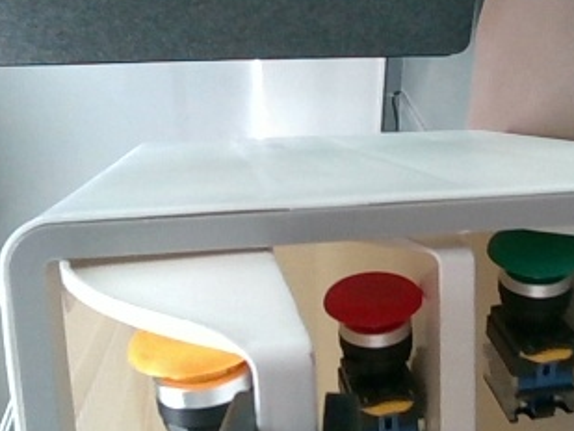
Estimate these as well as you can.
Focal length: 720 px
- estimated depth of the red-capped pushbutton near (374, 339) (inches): 11.0
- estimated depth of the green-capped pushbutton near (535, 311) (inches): 11.1
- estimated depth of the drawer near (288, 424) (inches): 6.0
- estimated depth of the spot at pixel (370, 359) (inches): 11.1
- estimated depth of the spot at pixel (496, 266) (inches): 11.8
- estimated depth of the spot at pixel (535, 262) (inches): 10.8
